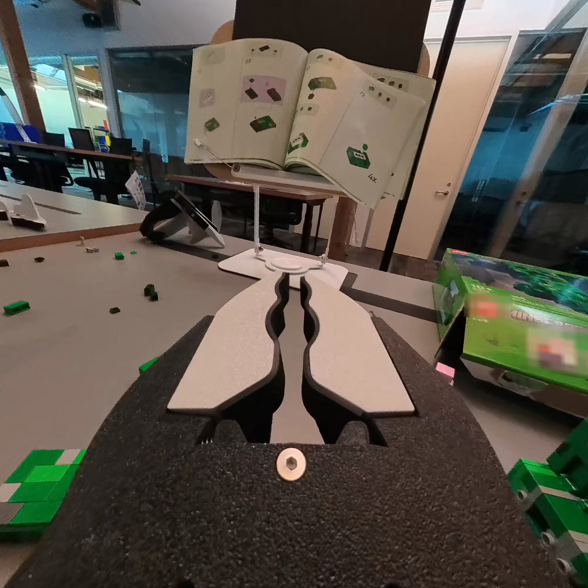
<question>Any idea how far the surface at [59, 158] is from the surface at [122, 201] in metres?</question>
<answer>1.786</answer>
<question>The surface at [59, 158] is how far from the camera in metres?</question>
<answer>2.440</answer>
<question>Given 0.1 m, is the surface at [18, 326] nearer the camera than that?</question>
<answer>No.</answer>
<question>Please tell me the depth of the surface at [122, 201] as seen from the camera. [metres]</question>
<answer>4.125</answer>
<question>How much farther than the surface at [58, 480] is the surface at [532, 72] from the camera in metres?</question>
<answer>2.443</answer>
